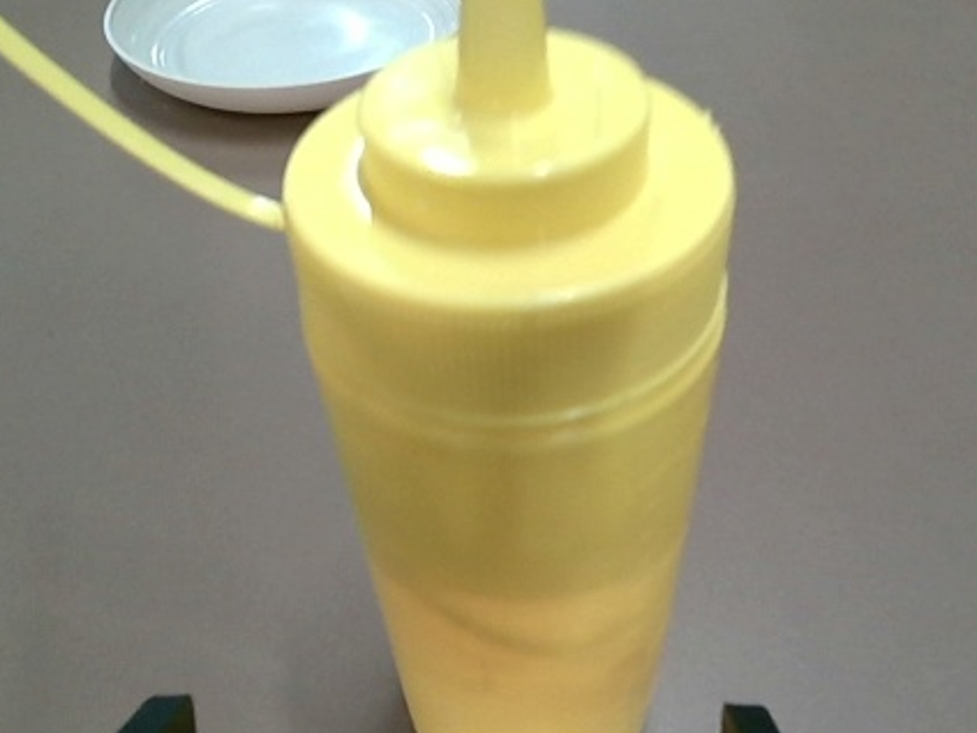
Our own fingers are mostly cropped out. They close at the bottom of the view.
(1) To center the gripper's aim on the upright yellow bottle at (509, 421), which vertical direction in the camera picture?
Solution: Up.
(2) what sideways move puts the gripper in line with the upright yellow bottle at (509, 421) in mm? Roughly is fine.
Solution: Right 8 millimeters.
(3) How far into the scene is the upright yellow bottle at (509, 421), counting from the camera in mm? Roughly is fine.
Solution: 113 millimeters.
